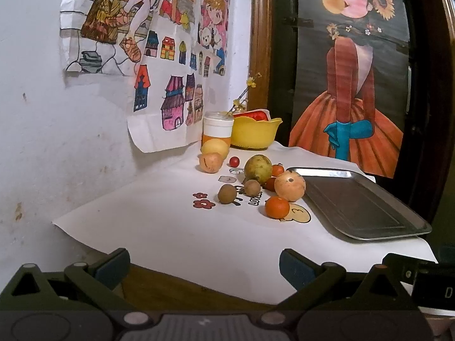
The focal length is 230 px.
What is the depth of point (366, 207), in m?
0.350
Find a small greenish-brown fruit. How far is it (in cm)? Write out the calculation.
Location: (227, 193)
Endpoints: (222, 203), (232, 185)
Size in the image = sqrt((232 - 222)**2 + (203 - 185)**2) = 21 px
Actual size ~ 2.9 cm
Distance from the camera = focal length * actual size / size in the image = 230 * 2.9 / 21 = 31.8 cm
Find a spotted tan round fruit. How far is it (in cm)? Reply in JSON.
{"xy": [289, 184], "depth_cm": 34.4}
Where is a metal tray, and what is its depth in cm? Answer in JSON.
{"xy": [357, 207], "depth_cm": 34.8}
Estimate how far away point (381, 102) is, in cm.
81.0
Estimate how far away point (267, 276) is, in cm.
19.9
